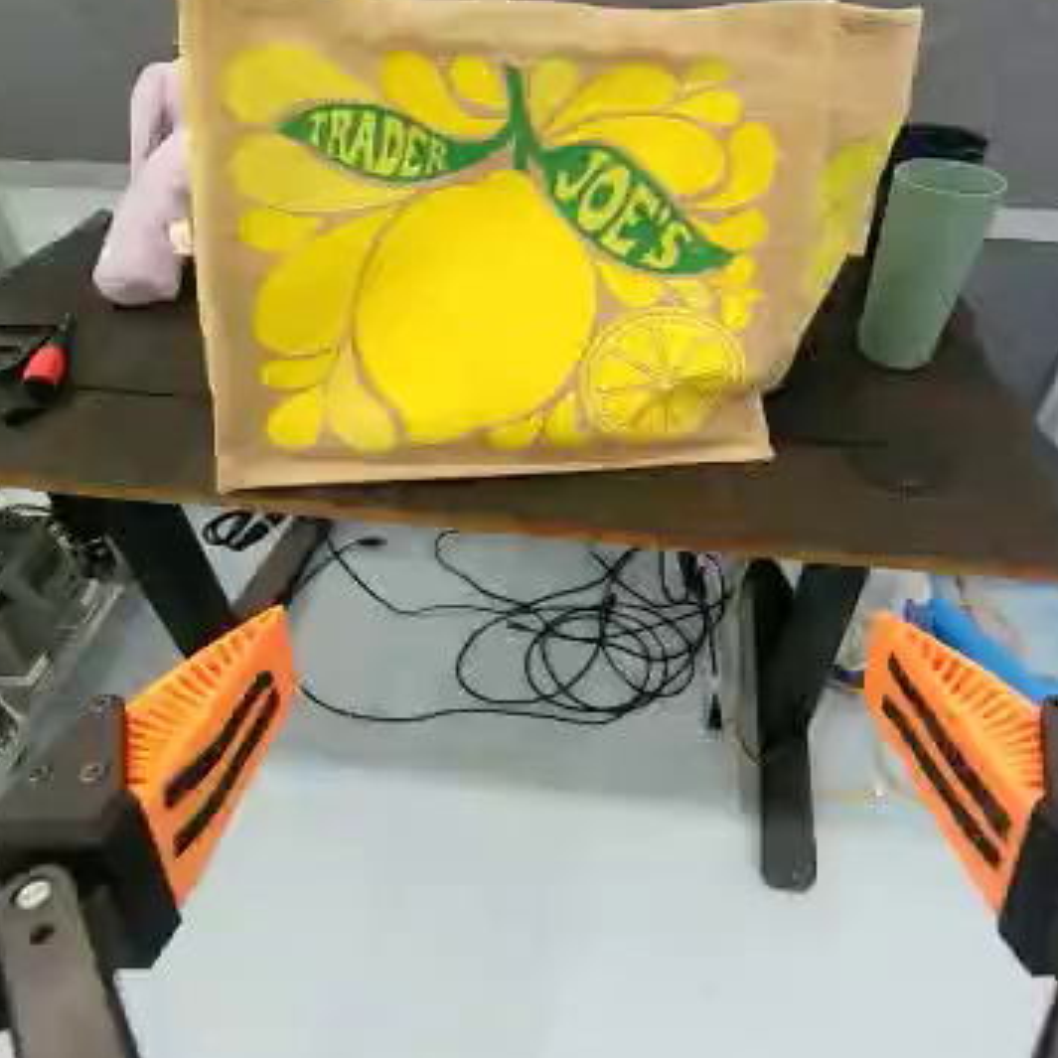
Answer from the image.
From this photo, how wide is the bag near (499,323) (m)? 0.427 metres.
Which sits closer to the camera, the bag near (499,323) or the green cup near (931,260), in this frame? The bag.
